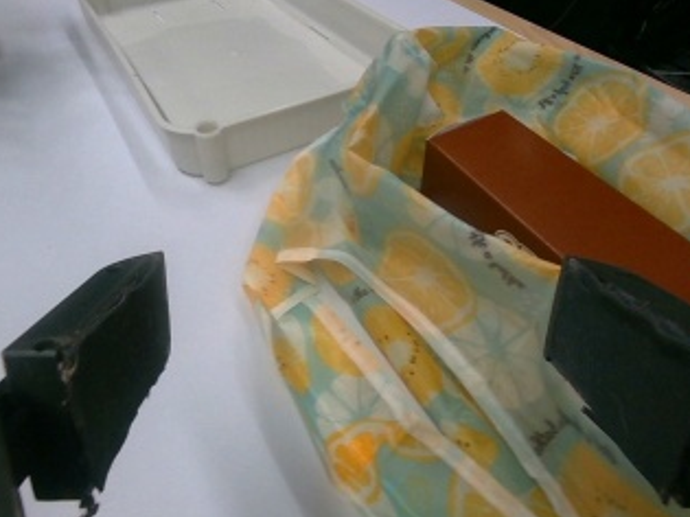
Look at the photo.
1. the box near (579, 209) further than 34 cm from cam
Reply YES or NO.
NO
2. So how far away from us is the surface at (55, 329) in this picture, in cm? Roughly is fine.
~6 cm
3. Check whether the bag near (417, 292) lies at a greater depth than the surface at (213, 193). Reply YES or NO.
NO
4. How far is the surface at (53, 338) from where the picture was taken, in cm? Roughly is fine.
~6 cm
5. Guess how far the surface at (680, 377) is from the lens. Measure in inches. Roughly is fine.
~3 in
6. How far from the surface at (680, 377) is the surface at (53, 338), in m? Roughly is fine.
~0.09 m
